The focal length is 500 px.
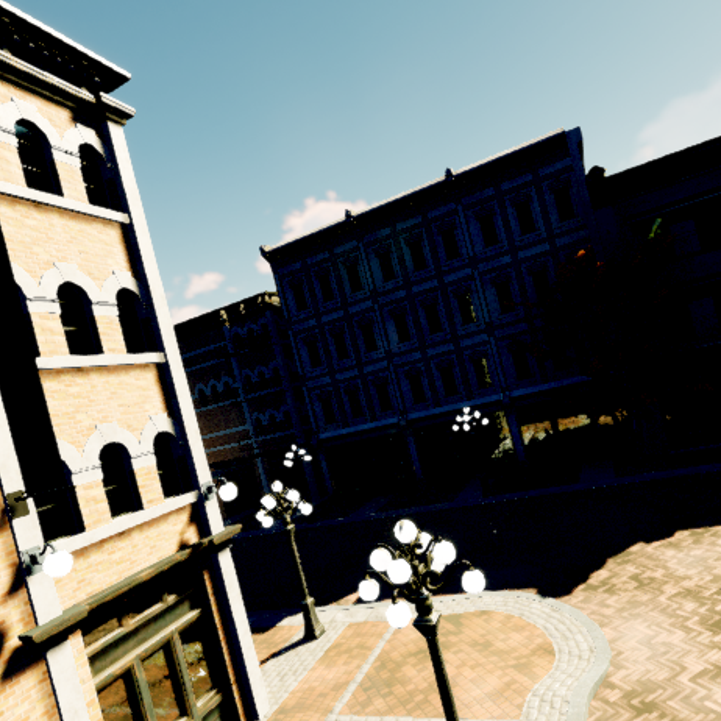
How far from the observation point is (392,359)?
24.0 meters

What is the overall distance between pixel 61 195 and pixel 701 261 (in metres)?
20.1

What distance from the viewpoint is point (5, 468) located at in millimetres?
6348

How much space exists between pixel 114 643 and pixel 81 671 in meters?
0.68

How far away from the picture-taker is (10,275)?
20.1ft

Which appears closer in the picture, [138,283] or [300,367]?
[138,283]

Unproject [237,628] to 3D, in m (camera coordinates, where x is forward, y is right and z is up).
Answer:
(8.76, -2.15, -4.78)

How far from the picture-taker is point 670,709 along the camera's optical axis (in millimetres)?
6385

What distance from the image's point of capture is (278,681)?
9759 mm

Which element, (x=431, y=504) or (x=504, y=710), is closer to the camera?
(x=504, y=710)

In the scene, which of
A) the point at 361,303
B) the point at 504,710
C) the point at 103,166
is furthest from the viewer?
the point at 361,303

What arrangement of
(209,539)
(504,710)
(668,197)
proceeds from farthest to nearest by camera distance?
(668,197) → (209,539) → (504,710)

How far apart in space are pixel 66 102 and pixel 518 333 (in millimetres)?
17440

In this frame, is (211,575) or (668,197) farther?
(668,197)

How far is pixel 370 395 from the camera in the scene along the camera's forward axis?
2469 centimetres

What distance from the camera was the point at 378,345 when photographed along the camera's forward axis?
24.5 meters

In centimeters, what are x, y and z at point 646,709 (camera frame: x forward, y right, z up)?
(651, 408, -496)

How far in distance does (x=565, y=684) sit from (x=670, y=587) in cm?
376

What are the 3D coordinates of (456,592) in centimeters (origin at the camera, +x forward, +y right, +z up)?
(1189, 241, -576)

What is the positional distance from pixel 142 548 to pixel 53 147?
6.41 m

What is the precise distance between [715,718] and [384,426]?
18.5m

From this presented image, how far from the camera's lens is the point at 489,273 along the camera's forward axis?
71.9 ft

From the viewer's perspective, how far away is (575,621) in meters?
9.10
